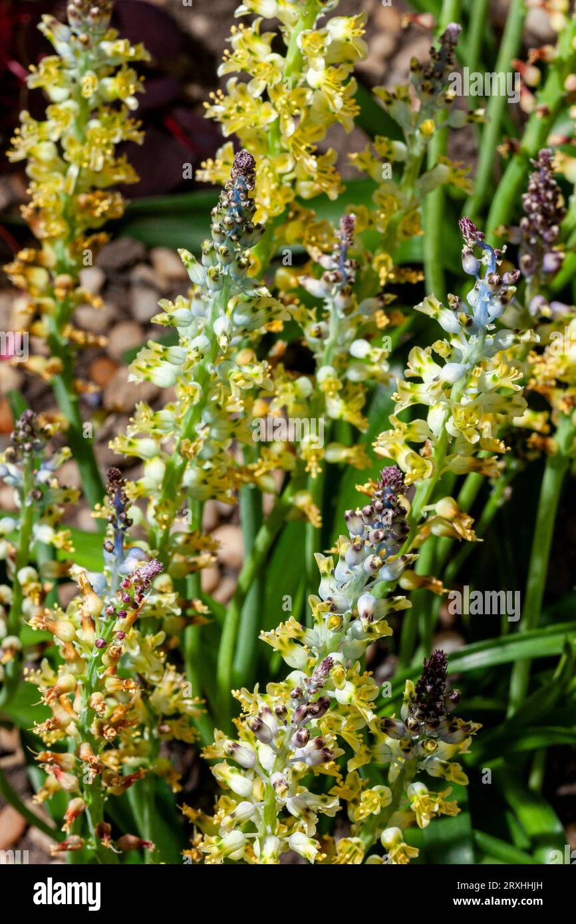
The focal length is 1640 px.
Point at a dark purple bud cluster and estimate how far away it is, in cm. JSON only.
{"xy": [541, 220], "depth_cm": 63.2}
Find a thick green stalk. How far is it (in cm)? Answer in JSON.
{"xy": [241, 598], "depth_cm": 65.6}
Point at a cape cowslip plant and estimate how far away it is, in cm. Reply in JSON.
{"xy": [455, 403], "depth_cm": 52.9}
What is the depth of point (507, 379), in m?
0.529
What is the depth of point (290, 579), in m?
0.709
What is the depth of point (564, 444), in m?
0.668
